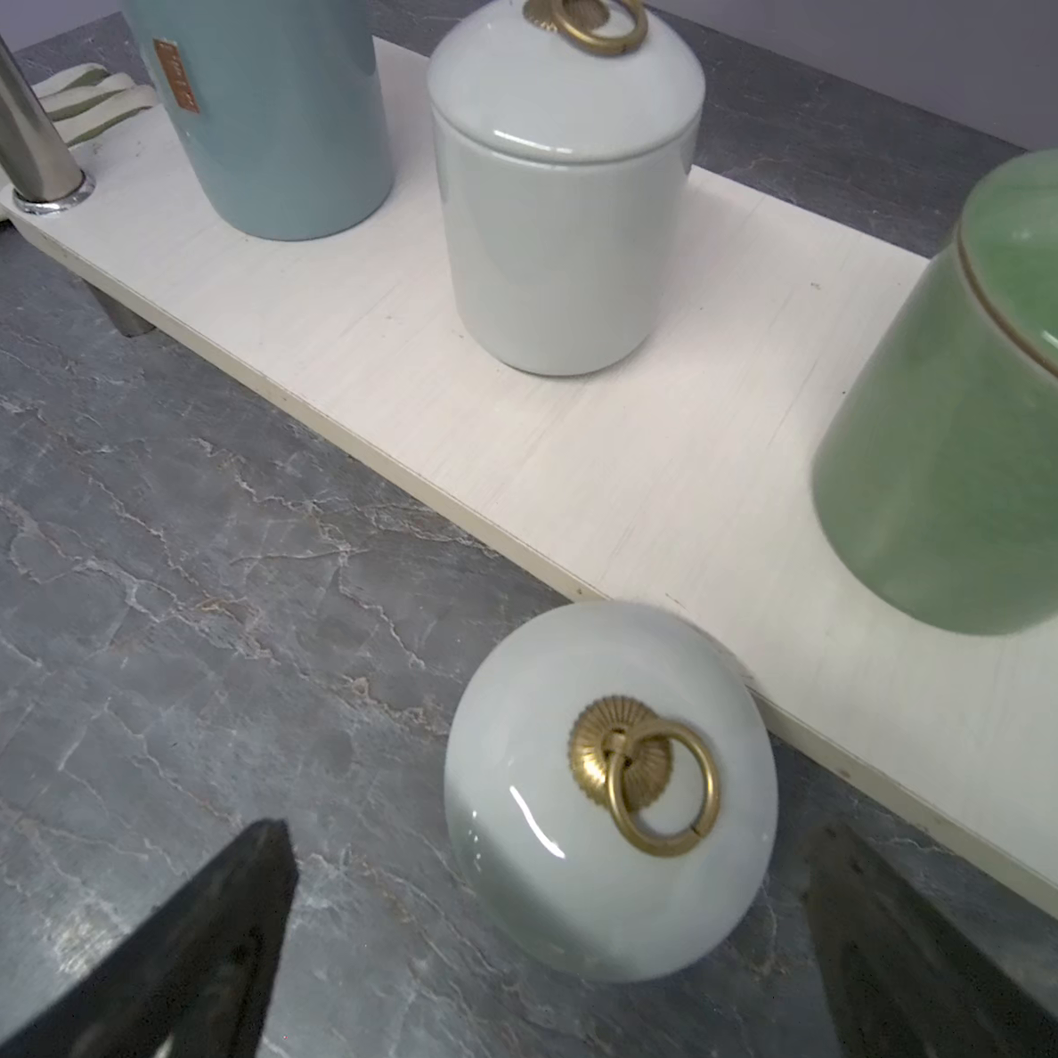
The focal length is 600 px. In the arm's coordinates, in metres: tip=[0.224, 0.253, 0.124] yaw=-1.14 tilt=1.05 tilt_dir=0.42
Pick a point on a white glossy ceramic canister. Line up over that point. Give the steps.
White glossy ceramic canister: at (516, 888)
Where the gripper would land: (542, 878)
Error right in the picture ≈ -0.005 m
Error up in the picture ≈ -0.001 m
Picture right, in the arm's axes = (cos(yaw), sin(yaw)) = (cos(-1.14), sin(-1.14)) = (0.418, -0.909)
Picture up, in the arm's axes = (-sin(yaw), cos(yaw)) = (0.909, 0.418)
Move = error right · picture right + error up · picture up = -0.005 · (0.418, -0.909) + (-0.001) · (0.909, 0.418) = (-0.003, 0.004) m
Goal = tip + move = (0.224, 0.253) + (-0.003, 0.004) = (0.221, 0.257) m
Distance to move = √((-0.003)² + 0.004²) = 0.005 m
Already lined up (within 0.02 m)? 0.005 < 0.02, so yes
